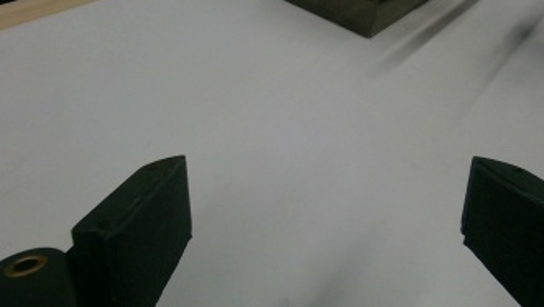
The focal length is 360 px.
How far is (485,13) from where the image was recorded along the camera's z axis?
0.379 meters

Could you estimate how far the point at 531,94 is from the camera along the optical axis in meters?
0.286

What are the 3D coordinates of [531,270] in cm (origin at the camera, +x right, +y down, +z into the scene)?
(5.5, 2.5, 7.2)

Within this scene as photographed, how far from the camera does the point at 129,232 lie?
0.071 m

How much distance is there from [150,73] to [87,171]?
0.099m

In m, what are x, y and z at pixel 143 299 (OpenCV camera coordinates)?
(-0.027, 0.031, 0.077)

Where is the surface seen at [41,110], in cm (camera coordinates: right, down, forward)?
(-15.6, -2.9, 25.3)

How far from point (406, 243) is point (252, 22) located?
0.248 m

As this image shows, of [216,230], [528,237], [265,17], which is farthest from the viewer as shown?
[265,17]

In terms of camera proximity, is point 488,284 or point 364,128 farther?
point 364,128

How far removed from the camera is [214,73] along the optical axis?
11.35 inches

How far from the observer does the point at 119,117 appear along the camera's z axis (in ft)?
0.823

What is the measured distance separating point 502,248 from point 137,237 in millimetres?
82

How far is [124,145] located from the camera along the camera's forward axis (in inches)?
9.23

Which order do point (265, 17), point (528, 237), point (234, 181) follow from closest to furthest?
point (528, 237), point (234, 181), point (265, 17)

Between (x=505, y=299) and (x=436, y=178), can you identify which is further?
(x=436, y=178)

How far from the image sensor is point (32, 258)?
6.6 cm

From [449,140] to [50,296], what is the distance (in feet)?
0.826

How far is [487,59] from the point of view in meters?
0.319

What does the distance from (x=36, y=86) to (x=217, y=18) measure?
161mm

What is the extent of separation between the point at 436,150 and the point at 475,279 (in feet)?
0.302

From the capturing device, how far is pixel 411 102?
273mm

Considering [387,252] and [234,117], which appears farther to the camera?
[234,117]
